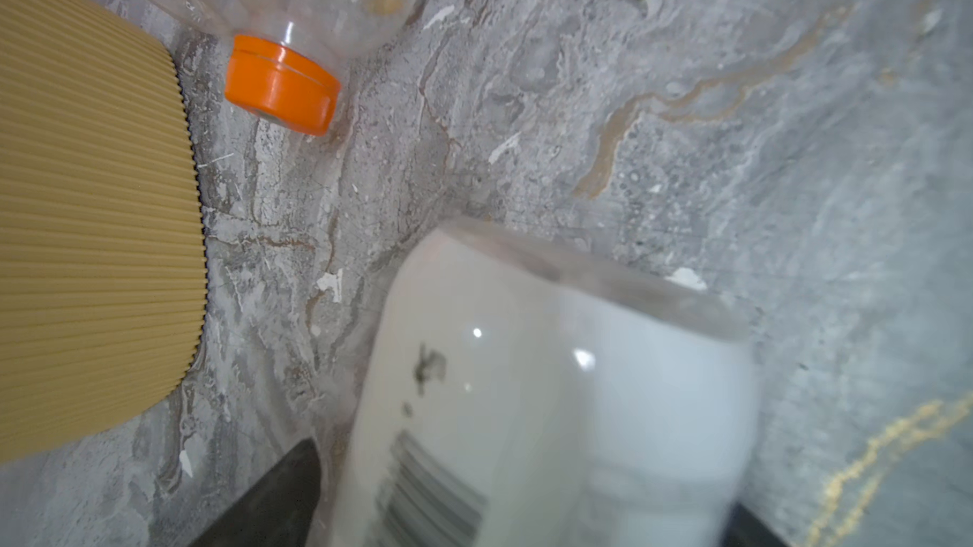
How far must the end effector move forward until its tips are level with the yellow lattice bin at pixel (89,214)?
6.3 cm.
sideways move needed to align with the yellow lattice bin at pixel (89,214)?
Left by 14.6 cm.
